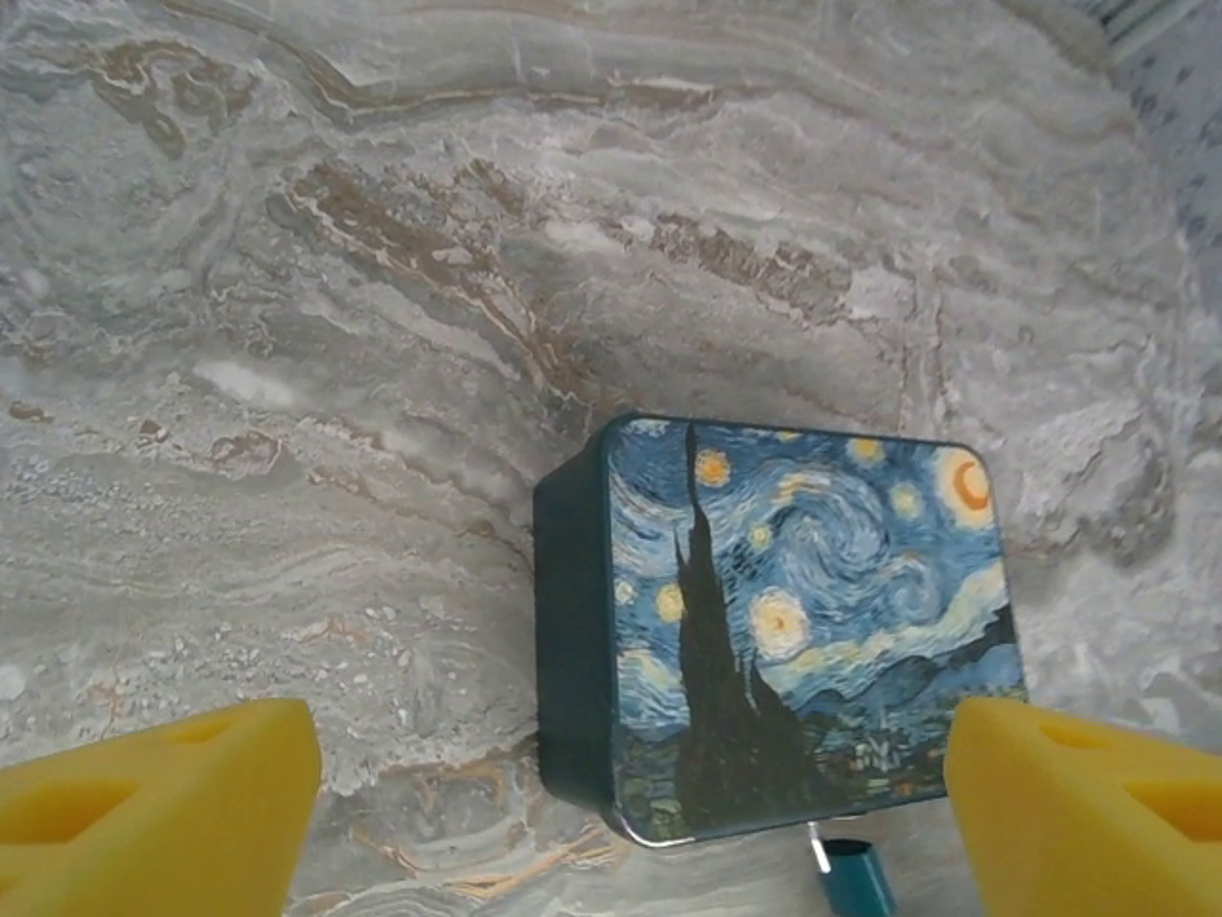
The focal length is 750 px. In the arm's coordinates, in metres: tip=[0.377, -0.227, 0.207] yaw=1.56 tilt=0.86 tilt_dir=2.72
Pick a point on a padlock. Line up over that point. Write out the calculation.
Padlock: at (860, 881)
Spot straight below the gripper: (398, 720)
Error right in the image ≈ 0.149 m
Error up in the image ≈ -0.053 m
Image right, in the arm's axes = (cos(yaw), sin(yaw)) = (cos(1.56), sin(1.56)) = (0.011, 1.000)
Image up, in the arm's axes = (-sin(yaw), cos(yaw)) = (-1.000, 0.011)
Move = error right · image right + error up · image up = 0.149 · (0.011, 1.000) + (-0.053) · (-1.000, 0.011) = (0.055, 0.148) m
Goal = tip + move = (0.377, -0.227) + (0.055, 0.148) = (0.432, -0.079) m
Distance to move = √(0.055² + 0.148²) = 0.158 m
Already lined up (within 0.02 m)? 0.158 ≥ 0.02, so no
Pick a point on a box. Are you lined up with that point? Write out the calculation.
Box: at (802, 612)
Spot straight below the gripper: (398, 720)
Error right in the image ≈ 0.117 m
Error up in the image ≈ 0.034 m
Image right, in the arm's axes = (cos(yaw), sin(yaw)) = (cos(1.56), sin(1.56)) = (0.011, 1.000)
Image up, in the arm's axes = (-sin(yaw), cos(yaw)) = (-1.000, 0.011)
Move = error right · image right + error up · image up = 0.117 · (0.011, 1.000) + 0.034 · (-1.000, 0.011) = (-0.033, 0.117) m
Goal = tip + move = (0.377, -0.227) + (-0.033, 0.117) = (0.344, -0.110) m
Distance to move = √((-0.033)² + 0.117²) = 0.122 m
Lined up (within 0.02 m)? 0.122 ≥ 0.02, so no
